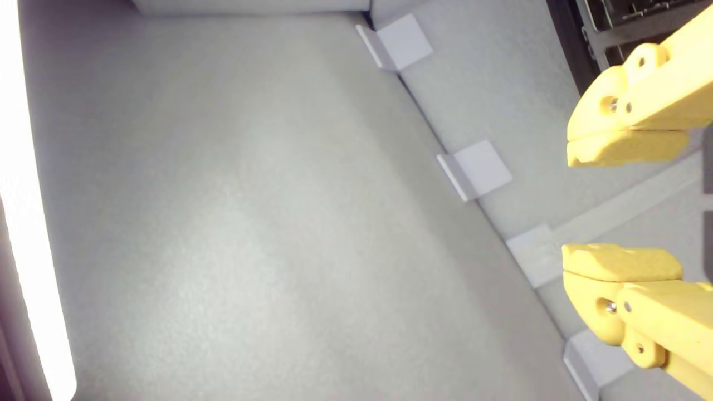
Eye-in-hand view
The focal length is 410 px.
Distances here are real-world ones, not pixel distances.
Question: Pixel (138, 208) and pixel (191, 55): distance? No need to be exact. Use a full sentence.
Answer: The segment joining pixel (138, 208) and pixel (191, 55) has a length of 168 mm.

Question: Work out how far pixel (138, 208) is from the camera's viewpoint. No need to be exact. Use a full sentence.
Answer: Looking through the camera, pixel (138, 208) is about 322 mm away.

Question: What distance separates pixel (221, 135) from the camera? No need to be exact. Use a full sentence.
Answer: The distance from the camera to pixel (221, 135) is 382 mm.

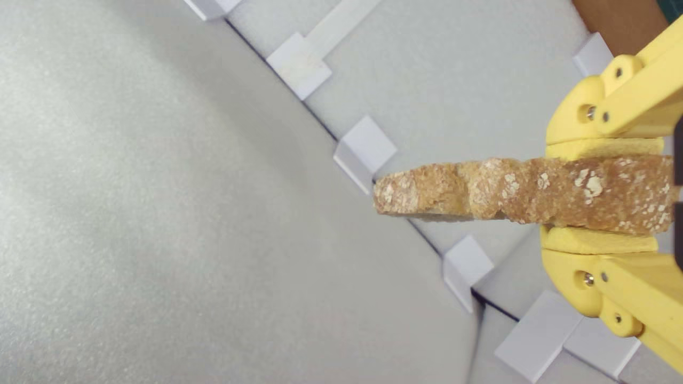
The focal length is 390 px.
Question: Pixel (324, 69) and pixel (291, 61): distance? No need to be exact. Use a full sentence.
Answer: The segment joining pixel (324, 69) and pixel (291, 61) has a length of 42 mm.

Question: Work out how far pixel (278, 31) is from the camera's viewpoint. No need to be exact. Use a full sentence.
Answer: Looking through the camera, pixel (278, 31) is about 475 mm away.

Question: What distance separates pixel (291, 61) from the camera? No need to be exact. Use a full sentence.
Answer: The distance from the camera to pixel (291, 61) is 483 mm.

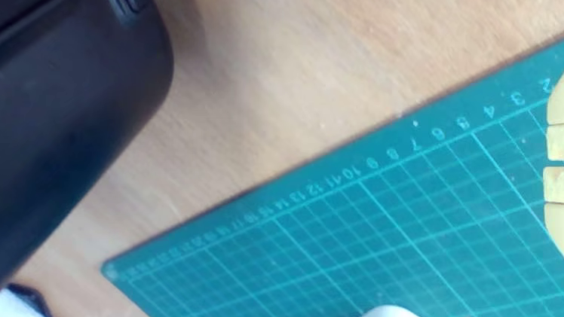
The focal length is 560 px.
Question: Pixel (237, 211) and pixel (537, 17): distance? No need to be exact. Use a full sentence.
Answer: The segment joining pixel (237, 211) and pixel (537, 17) has a length of 232 mm.

Question: Work out how far pixel (537, 17) is from the camera's viewpoint. No need to be exact. Use a full sentence.
Answer: Looking through the camera, pixel (537, 17) is about 278 mm away.

Question: What distance separates pixel (325, 92) from the camera? No need to be exact. Use a full sentence.
Answer: The distance from the camera to pixel (325, 92) is 337 mm.

